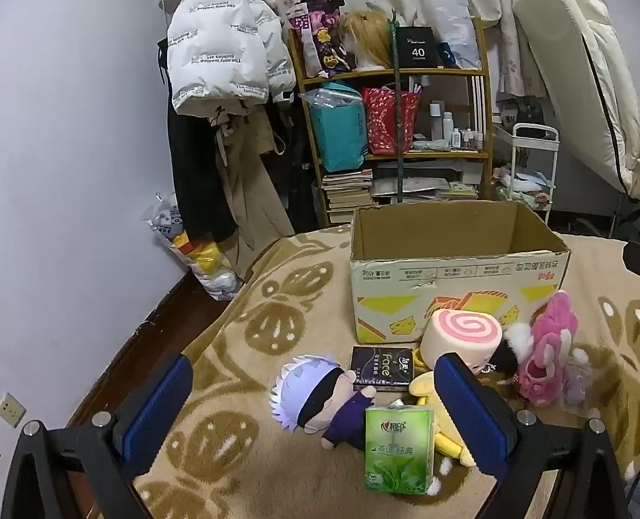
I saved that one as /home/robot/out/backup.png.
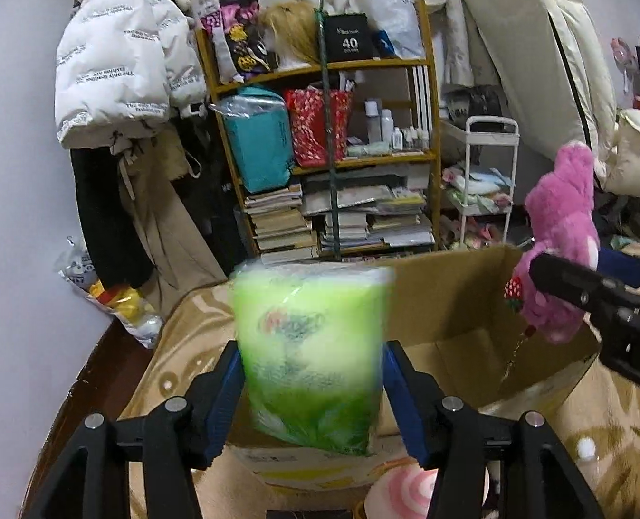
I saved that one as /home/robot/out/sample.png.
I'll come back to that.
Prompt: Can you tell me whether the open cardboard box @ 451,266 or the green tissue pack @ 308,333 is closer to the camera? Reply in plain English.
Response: It's the green tissue pack.

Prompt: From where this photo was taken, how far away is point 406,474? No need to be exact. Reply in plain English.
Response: Maybe 14 centimetres.

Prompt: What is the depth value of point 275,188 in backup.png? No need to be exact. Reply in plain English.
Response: Somewhere near 112 centimetres.

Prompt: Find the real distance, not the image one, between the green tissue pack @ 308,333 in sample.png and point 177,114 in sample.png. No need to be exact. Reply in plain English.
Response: Estimated: 90 centimetres.

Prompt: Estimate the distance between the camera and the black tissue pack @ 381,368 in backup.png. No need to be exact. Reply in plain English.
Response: Its depth is about 27 centimetres.

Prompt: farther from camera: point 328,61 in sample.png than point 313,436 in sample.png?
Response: yes

